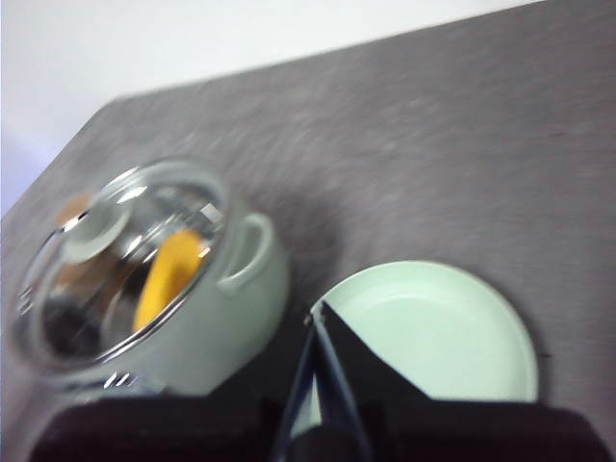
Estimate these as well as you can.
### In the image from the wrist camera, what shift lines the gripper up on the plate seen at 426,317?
9.8 centimetres to the right, 13.8 centimetres down.

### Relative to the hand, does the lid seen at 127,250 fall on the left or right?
Left.

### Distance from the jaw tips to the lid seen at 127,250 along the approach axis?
32.4 centimetres.

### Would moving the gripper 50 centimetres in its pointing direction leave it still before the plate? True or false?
False.

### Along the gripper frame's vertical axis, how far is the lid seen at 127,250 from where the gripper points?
12.3 centimetres down.

